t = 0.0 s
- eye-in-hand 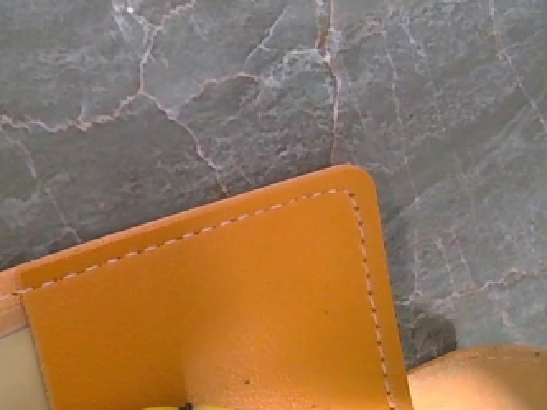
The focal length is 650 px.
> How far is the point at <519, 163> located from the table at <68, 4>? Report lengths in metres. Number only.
0.093
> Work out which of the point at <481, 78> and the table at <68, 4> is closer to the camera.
table at <68, 4>
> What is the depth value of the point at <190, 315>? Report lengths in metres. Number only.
0.093
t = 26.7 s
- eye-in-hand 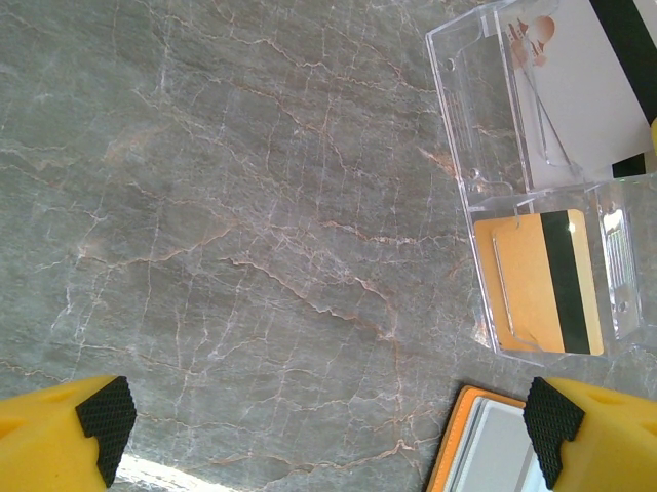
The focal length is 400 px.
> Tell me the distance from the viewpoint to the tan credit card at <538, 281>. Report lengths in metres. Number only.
0.224
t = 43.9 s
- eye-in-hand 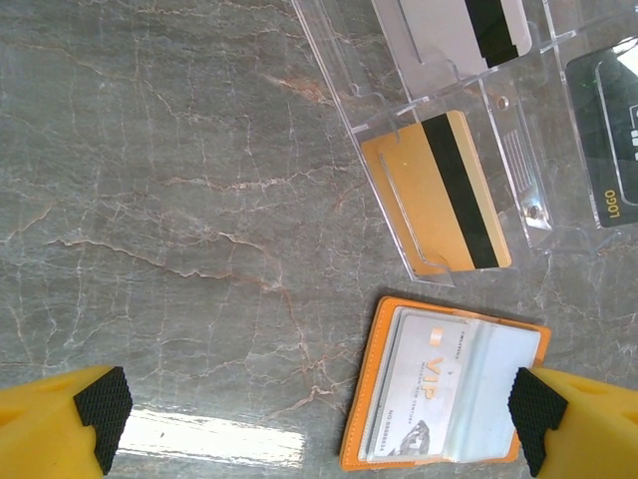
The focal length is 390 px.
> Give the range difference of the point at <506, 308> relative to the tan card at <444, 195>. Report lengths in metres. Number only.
0.082
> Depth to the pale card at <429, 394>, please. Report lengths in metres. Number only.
0.242
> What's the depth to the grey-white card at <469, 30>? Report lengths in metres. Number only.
0.168
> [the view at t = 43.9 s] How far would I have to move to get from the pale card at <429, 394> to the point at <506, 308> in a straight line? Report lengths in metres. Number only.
0.090
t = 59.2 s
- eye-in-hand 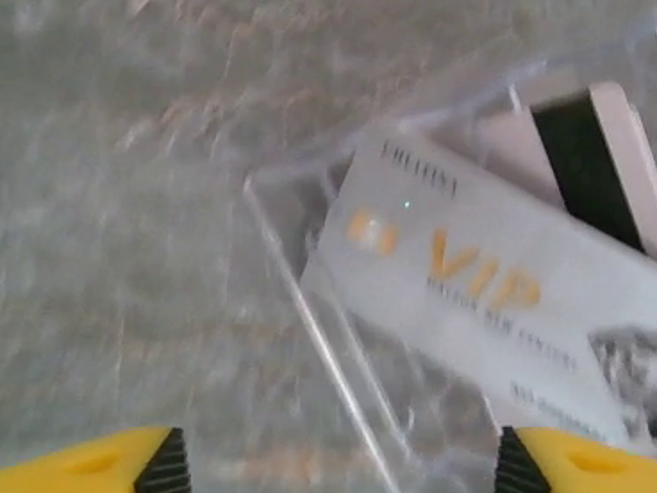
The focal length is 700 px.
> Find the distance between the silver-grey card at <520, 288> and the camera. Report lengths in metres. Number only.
0.153
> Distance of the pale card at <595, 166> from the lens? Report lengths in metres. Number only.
0.141
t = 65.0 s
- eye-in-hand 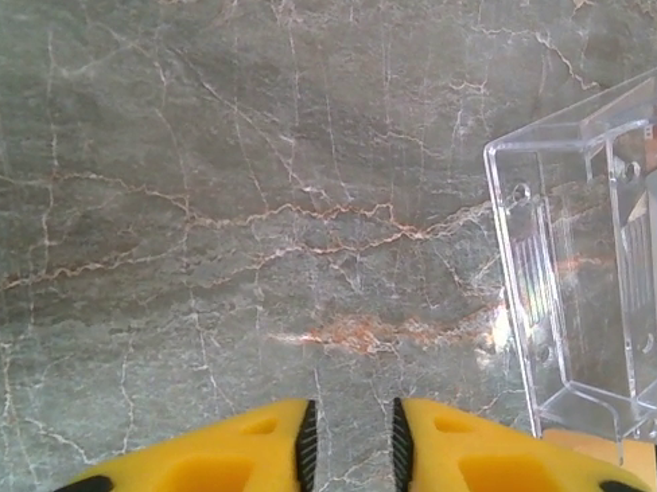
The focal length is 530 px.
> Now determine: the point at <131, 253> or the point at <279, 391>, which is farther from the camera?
point at <279, 391>
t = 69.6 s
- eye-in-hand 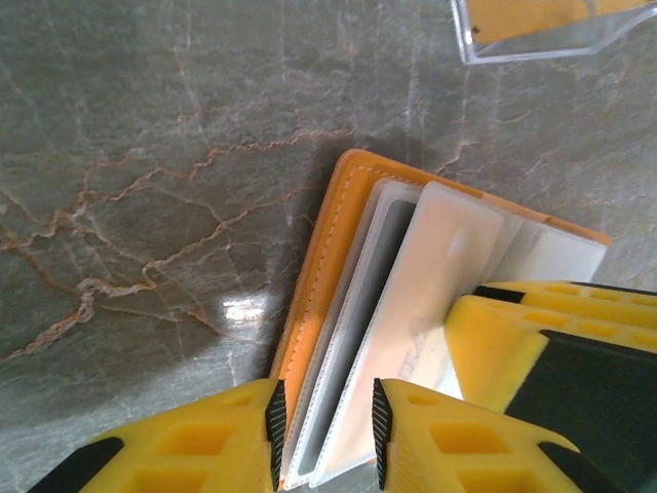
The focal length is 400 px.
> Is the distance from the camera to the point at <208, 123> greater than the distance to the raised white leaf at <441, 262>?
No
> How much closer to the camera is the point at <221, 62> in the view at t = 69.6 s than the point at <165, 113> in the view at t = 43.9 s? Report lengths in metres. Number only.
0.093
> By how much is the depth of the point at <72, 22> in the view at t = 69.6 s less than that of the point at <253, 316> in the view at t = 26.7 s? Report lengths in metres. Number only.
0.124
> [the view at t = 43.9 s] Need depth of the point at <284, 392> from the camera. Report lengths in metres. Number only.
0.212
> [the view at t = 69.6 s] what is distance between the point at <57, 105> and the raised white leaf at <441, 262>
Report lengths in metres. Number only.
0.101
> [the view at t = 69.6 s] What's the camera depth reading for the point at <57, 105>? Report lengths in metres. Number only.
0.067
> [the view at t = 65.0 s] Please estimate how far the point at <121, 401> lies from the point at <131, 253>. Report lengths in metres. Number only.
0.033
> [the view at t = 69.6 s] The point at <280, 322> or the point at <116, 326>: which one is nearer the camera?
point at <116, 326>
